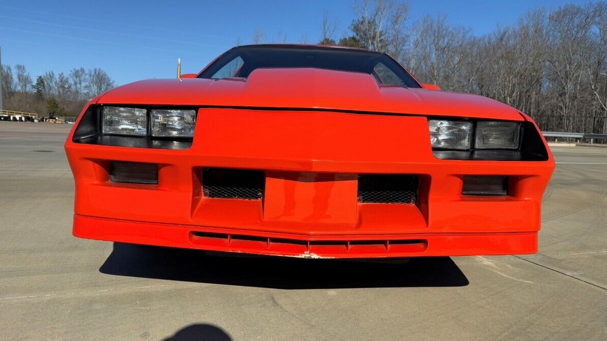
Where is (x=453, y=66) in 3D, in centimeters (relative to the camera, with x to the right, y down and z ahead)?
(1247, -868, 3565)

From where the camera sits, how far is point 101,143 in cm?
183

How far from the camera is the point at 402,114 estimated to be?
5.84 feet

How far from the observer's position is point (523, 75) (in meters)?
36.5

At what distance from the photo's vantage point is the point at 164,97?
1830 mm

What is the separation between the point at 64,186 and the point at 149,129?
3.91 m

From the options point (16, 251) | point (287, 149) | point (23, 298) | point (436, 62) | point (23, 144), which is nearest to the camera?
point (287, 149)

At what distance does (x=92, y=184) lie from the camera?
72.4 inches

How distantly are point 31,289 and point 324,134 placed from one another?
1.64 m

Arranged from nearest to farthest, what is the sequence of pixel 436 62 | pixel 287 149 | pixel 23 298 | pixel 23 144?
pixel 287 149 < pixel 23 298 < pixel 23 144 < pixel 436 62

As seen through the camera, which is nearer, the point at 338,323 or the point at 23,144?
the point at 338,323

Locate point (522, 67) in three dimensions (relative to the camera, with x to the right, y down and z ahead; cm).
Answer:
(1832, -862, 3588)

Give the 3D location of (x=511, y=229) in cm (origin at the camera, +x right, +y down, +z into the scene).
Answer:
(92, 26, 188)

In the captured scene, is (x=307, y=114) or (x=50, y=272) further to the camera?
(x=50, y=272)

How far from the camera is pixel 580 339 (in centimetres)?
177

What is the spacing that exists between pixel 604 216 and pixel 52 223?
5.06 m

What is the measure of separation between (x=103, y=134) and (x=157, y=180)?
1.05ft

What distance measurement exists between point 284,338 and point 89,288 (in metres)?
1.08

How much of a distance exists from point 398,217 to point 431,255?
22 centimetres

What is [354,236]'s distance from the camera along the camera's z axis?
5.81 feet

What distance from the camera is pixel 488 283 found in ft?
7.86

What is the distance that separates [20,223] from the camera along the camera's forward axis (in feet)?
11.0

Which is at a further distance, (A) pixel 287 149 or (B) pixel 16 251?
(B) pixel 16 251
